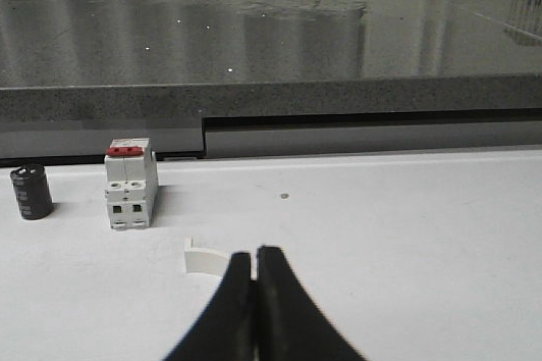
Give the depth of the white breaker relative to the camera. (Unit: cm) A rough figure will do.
46 centimeters.

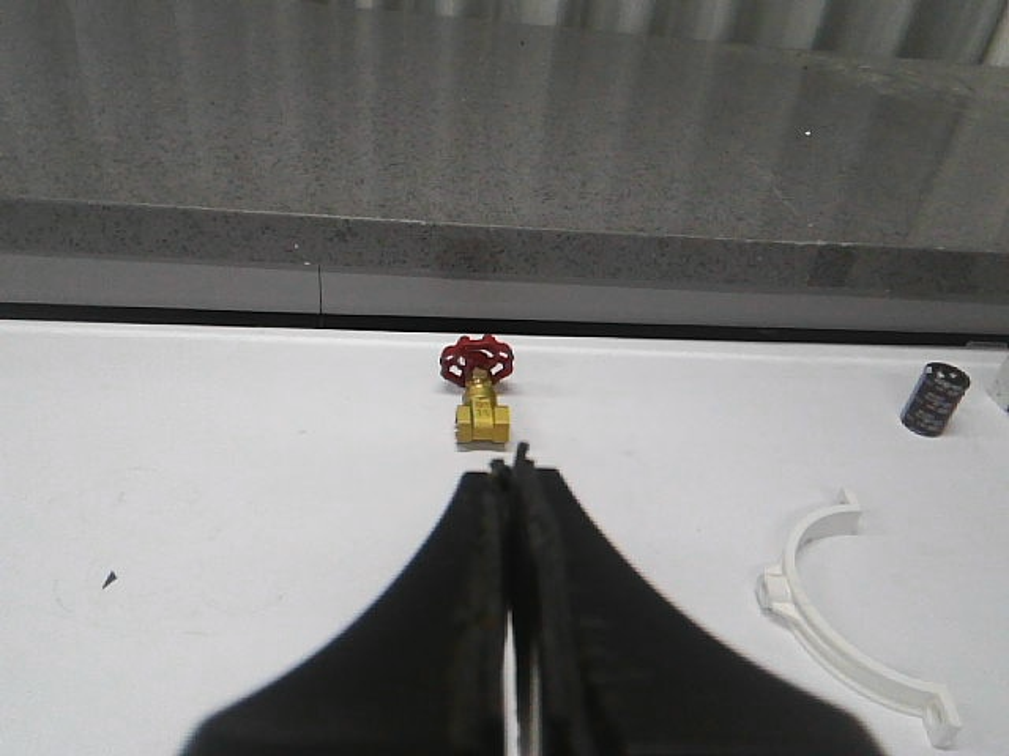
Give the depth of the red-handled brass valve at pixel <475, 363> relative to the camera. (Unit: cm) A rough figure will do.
53 centimeters.

